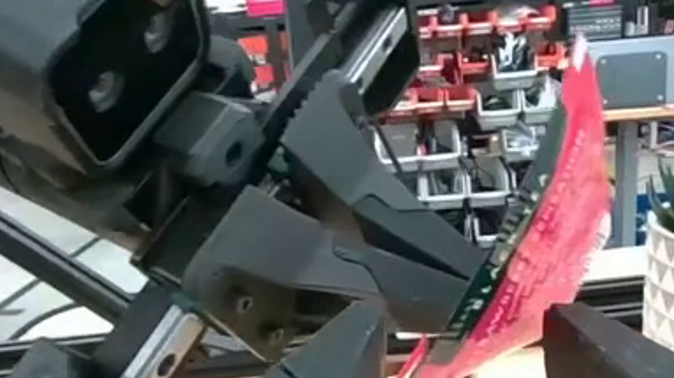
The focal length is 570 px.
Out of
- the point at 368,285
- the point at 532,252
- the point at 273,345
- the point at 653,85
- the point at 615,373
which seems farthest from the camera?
the point at 653,85

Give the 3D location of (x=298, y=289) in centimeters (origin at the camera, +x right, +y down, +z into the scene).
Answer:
(-0.9, 2.5, 14.0)

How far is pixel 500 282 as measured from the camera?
10.5 centimetres

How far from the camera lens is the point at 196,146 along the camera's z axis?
149 mm

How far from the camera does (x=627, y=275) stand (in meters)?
0.51

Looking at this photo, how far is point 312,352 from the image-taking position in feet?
0.25

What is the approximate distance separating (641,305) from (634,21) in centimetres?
389.7

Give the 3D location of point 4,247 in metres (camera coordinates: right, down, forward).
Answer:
(-0.251, 0.045, 0.463)

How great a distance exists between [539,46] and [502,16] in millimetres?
165

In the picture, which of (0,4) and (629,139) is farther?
(629,139)

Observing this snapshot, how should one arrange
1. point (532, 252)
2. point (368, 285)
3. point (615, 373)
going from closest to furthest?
1. point (615, 373)
2. point (532, 252)
3. point (368, 285)

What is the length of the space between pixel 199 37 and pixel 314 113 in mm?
35

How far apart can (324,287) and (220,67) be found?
6.8 centimetres

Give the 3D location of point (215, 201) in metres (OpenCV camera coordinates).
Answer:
(-0.031, 0.003, 0.153)

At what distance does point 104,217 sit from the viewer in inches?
6.14

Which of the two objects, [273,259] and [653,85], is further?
[653,85]

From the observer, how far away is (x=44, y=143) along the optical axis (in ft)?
0.44

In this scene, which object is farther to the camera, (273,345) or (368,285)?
(273,345)

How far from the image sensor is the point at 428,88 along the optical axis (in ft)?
6.59

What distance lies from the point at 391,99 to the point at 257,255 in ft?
0.33

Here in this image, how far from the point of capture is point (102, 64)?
5.06 inches

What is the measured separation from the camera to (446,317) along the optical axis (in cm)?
13.3

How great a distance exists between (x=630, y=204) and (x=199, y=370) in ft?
7.46
